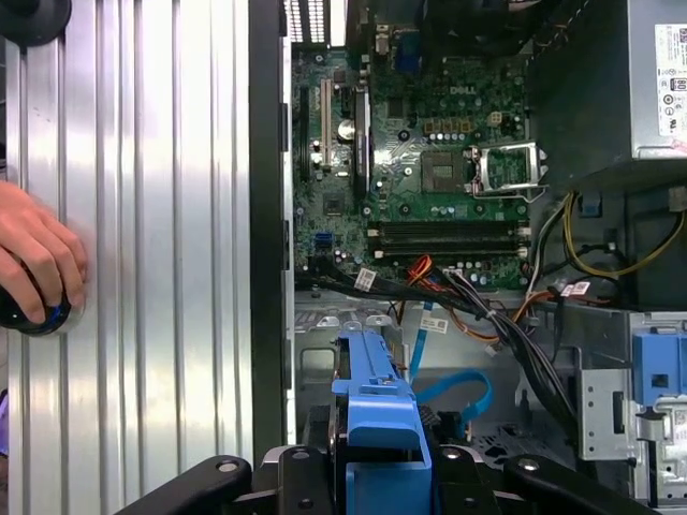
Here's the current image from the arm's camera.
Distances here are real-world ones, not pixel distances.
What is the direct line distance between pixel [658, 416] and pixel [72, 447]?
=> approx. 0.520 metres
In this photo, does pixel [441, 178] lie less than 0.55 metres from the point the shot was taken from? True or false?
=> true
How far back from the lens is pixel [72, 447]?
=> approx. 0.435 metres
Would you say pixel [40, 220] or pixel [283, 361] is farther from the camera?
=> pixel [40, 220]
How far from pixel [421, 335] is pixel [40, 220]?
=> approx. 0.375 metres
From the camera, how far is pixel [84, 82]?
=> approx. 0.441 metres
distance camera pixel [421, 335]
=> approx. 0.387 metres
